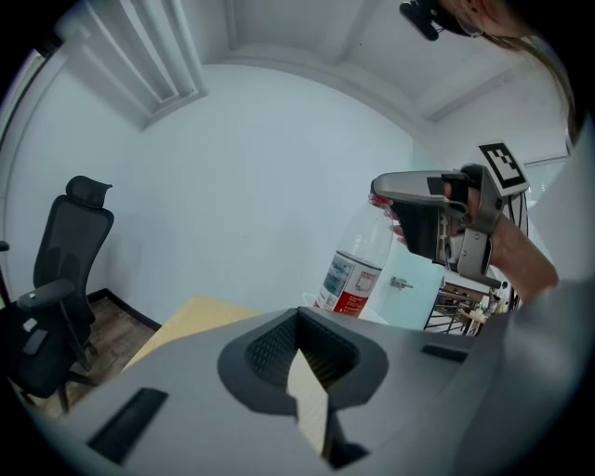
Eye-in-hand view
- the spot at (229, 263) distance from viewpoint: 819 mm
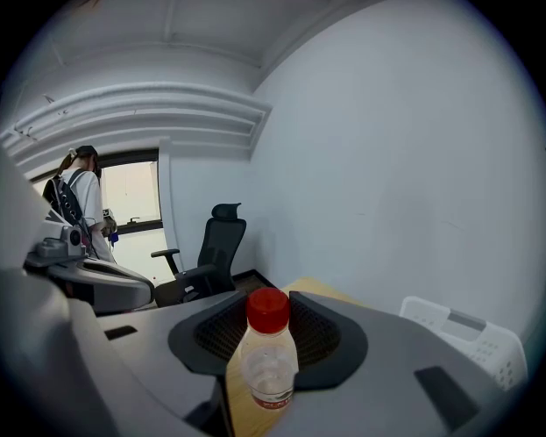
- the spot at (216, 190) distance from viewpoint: 1378 mm
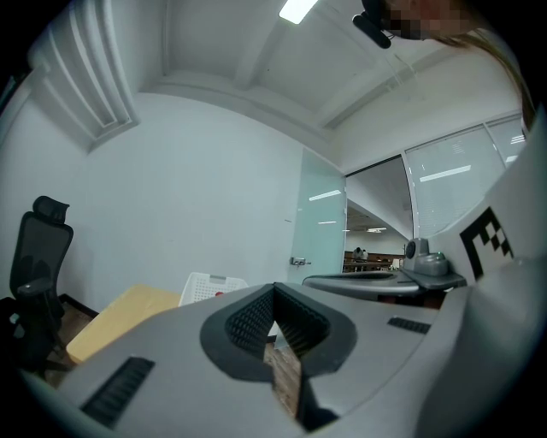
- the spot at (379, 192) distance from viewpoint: 2896 mm
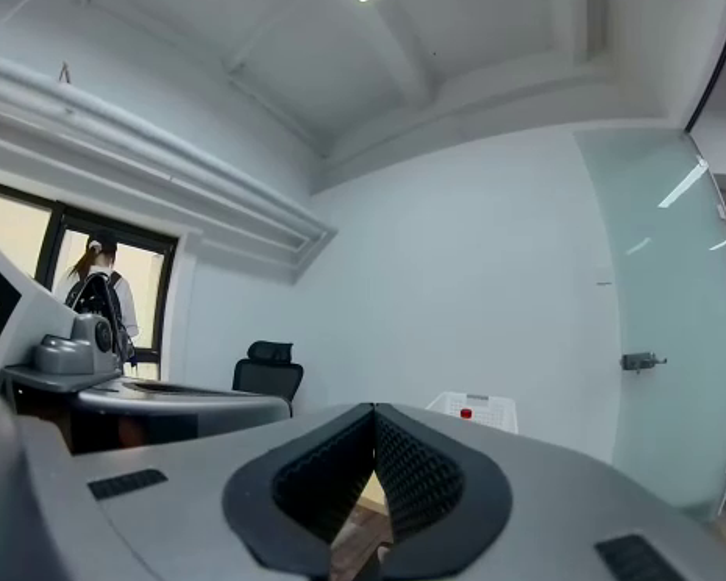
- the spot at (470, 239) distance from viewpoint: 1368 mm
